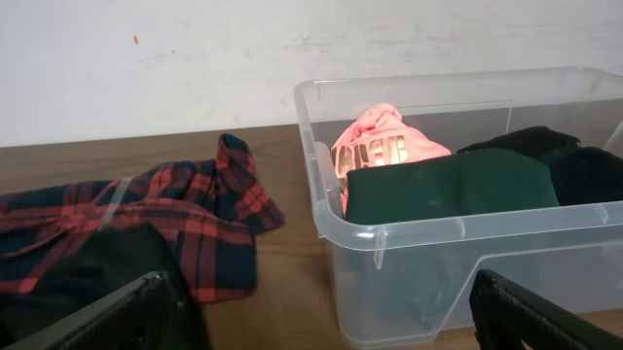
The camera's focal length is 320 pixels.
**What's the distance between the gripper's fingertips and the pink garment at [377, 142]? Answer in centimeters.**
29.3 cm

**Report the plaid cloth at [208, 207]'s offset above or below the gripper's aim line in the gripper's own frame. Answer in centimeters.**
10.6 cm down

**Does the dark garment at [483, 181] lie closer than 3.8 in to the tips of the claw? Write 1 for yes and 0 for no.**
0

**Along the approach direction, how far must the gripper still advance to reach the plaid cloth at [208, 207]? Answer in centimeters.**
21.6 cm

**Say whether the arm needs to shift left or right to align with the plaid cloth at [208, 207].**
left

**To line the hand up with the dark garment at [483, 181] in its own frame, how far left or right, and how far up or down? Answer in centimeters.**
14.8 cm right, then 5.3 cm down

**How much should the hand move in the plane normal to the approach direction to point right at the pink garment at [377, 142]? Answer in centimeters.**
7.4 cm right, then 5.5 cm down

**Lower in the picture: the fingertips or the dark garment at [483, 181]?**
the fingertips

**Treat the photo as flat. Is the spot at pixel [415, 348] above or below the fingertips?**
below

